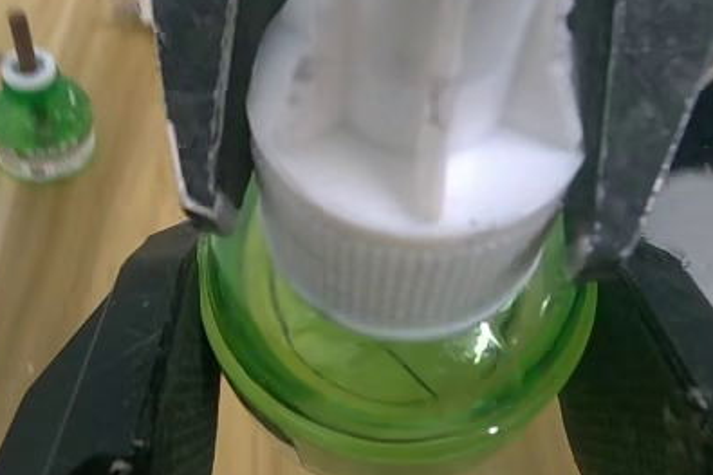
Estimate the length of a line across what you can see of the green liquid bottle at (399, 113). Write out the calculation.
Physical span ≈ 2.8 cm
Endpoints: (248, 113), (579, 115)
Span in pixels = √((579 - 248)² + (115 - 113)²) = 331 px
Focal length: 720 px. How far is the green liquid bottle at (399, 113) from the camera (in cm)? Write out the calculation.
Distance from the camera = focal length × physical span / span in pixels = 720 × 2.8 / 331 = 6.1 cm
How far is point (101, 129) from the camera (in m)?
0.336
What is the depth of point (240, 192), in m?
0.067
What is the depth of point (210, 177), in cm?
6.4
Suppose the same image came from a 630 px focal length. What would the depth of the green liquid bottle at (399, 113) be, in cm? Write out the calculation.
Distance from the camera = focal length × physical span / span in pixels = 630 × 2.8 / 331 = 5.3 cm
